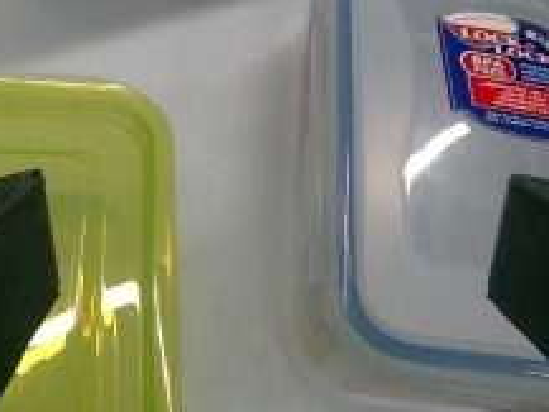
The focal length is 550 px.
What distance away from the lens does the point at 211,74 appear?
249mm

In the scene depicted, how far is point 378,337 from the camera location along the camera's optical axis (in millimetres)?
146

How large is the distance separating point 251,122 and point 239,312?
87 mm

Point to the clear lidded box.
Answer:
[489,165]

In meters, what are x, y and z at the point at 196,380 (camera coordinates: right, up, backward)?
(-0.027, -0.058, -0.181)

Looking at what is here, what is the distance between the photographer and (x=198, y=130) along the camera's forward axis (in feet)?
0.76

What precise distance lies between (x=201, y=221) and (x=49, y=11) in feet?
0.41

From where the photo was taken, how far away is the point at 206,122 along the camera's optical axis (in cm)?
23.5

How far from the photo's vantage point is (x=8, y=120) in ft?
0.55

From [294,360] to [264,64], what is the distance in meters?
0.14

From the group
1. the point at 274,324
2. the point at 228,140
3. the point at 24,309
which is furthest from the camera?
the point at 228,140

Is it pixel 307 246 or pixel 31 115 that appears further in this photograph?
pixel 307 246

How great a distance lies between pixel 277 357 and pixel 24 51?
167 mm

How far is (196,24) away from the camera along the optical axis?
262mm

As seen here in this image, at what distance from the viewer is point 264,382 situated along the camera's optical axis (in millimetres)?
186

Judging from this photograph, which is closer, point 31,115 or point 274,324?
point 31,115

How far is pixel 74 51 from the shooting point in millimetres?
238

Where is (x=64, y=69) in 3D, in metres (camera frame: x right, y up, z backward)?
(-0.091, 0.059, -0.232)
